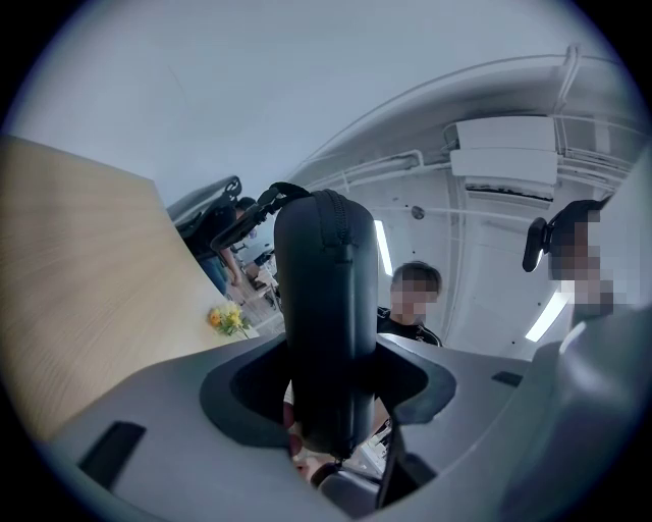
Along the camera's viewing axis, the surface at column 337, row 244 is 0.07 m out.
Going straight from the surface at column 282, row 171 to the surface at column 337, row 244 covers 2.46 m.
Weighing the surface at column 282, row 171 against the surface at column 396, row 288 for camera distance, the nearer is the surface at column 396, row 288.
